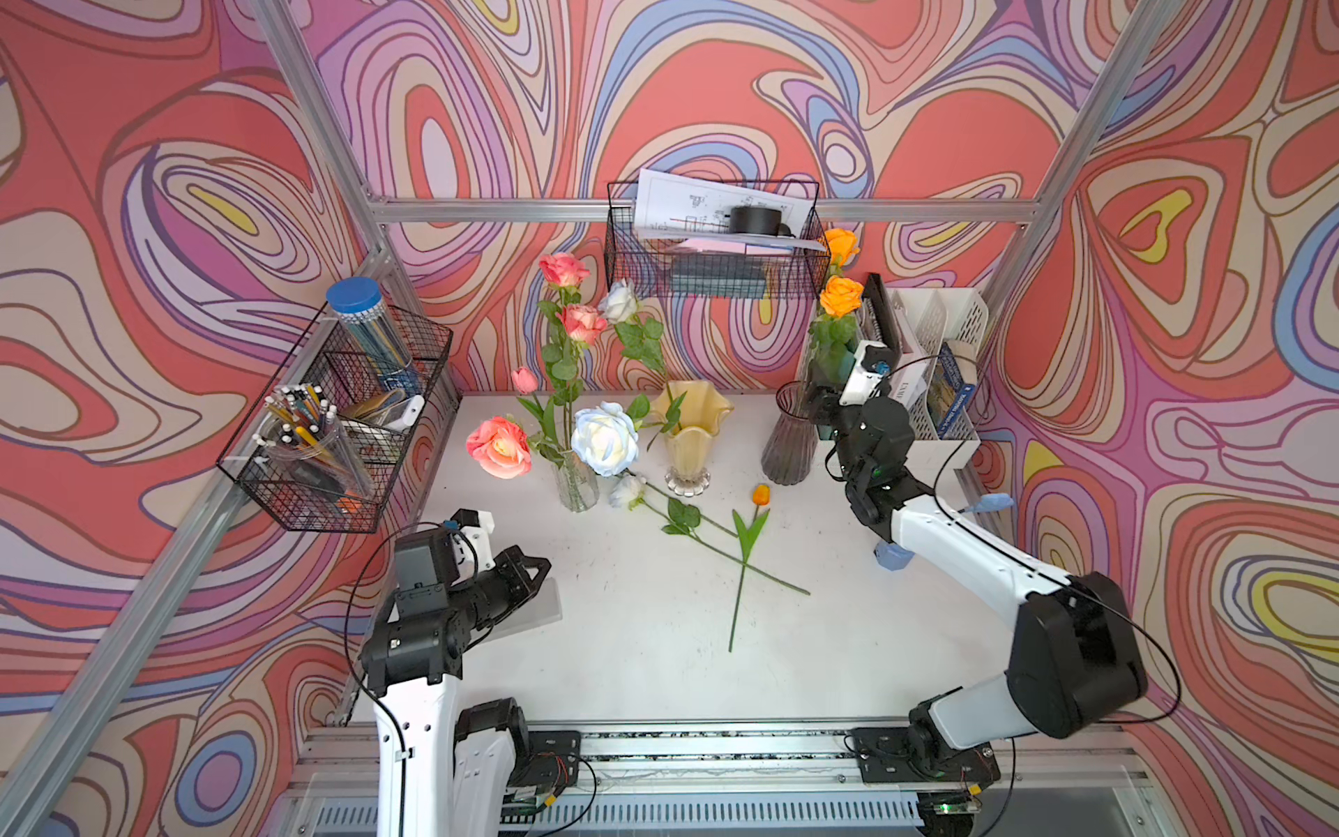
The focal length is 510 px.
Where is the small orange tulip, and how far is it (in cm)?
(761, 494), 102.5 cm
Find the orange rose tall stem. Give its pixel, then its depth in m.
(841, 254), 0.870 m
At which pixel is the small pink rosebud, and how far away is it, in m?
(526, 381), 0.821 m
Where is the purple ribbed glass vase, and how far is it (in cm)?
(790, 445), 109.3 cm
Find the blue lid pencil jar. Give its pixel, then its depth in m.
(360, 305), 0.704 m
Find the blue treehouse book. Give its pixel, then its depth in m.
(950, 390), 1.024 m
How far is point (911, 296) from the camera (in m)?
1.050
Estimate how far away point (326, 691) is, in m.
0.815
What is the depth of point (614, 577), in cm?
94.0
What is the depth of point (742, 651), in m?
0.860
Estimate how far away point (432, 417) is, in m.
1.187
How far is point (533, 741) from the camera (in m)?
0.761
